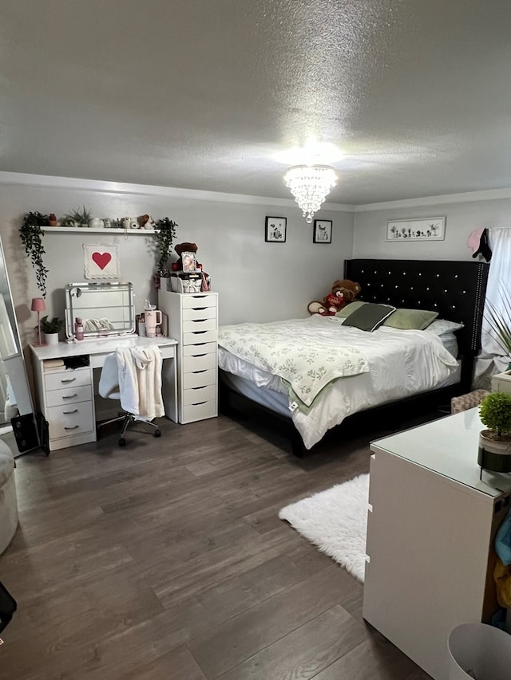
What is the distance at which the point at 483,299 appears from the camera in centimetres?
446

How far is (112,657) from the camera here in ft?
5.77

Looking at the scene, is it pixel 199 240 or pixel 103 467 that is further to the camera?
pixel 199 240

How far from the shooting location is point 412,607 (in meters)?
1.72

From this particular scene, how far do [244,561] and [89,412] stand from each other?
1976 mm

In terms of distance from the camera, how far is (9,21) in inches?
48.1

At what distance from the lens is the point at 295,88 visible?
5.52ft

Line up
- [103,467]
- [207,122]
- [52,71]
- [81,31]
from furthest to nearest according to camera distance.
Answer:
[103,467], [207,122], [52,71], [81,31]

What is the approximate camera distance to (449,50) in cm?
139

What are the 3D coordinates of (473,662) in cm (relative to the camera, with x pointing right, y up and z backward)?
(73, -108, -146)

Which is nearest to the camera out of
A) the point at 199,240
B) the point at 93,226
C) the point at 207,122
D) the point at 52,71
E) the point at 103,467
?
the point at 52,71

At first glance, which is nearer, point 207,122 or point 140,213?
point 207,122

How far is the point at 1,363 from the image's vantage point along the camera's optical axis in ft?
11.5

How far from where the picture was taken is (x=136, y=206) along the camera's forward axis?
4223 mm

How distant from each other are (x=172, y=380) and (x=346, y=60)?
126 inches

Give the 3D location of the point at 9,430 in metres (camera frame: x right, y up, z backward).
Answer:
(-2.00, -0.74, -3.57)

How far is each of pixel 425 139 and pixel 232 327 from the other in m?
2.68

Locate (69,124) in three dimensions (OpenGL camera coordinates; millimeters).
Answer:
(-936, 1083, -2203)

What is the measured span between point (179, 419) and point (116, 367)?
3.11 feet

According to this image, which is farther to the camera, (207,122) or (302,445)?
(302,445)

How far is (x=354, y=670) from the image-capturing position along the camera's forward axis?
67.2 inches

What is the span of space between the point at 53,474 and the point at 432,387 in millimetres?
3327

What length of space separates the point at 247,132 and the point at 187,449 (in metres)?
2.44
